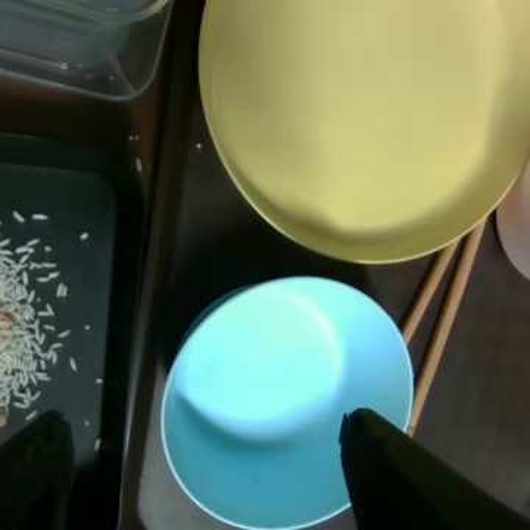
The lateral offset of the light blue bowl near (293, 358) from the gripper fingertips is 1.9 in right.
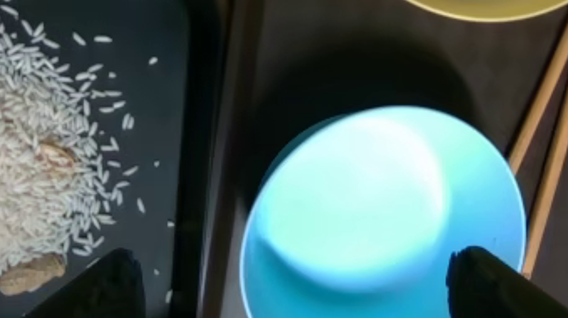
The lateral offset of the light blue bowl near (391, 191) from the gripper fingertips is 1.9 in right.
